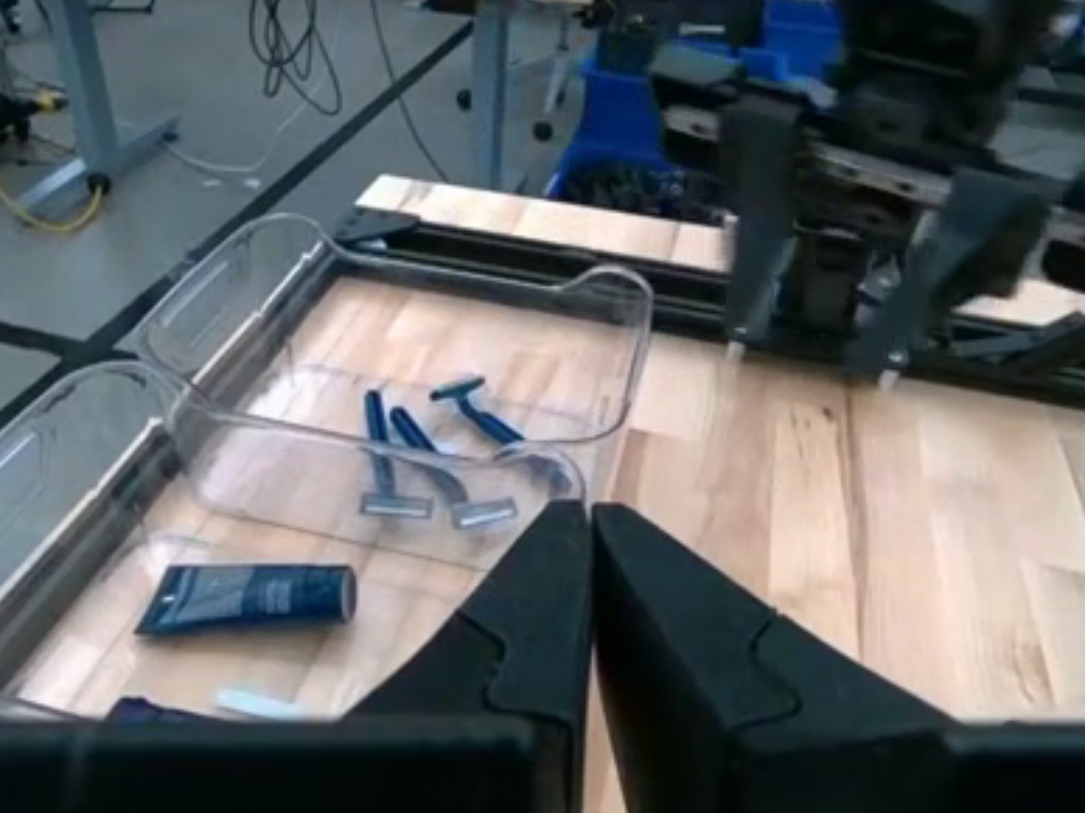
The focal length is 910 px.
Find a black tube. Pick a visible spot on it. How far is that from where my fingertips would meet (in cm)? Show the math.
Where the fingertips would meet: pixel (593, 550), depth ~ 11.0 cm
Black tube: pixel (250, 601), depth ~ 43.1 cm
Ahead = object depth - fingertip depth = 43.1 - 11.0 = 32.1 cm
Right of the fingertips ~ -13.3 cm
Down from the fingertips ~ 8.1 cm
Straight-line distance = sqrt(ahead**2 + right**2 + down**2) = sqrt(32.1**2 + (-13.3)**2 + 8.1**2) = 35.7 cm
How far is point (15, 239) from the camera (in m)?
2.381
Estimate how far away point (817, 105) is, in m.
0.334
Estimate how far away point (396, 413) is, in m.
0.571
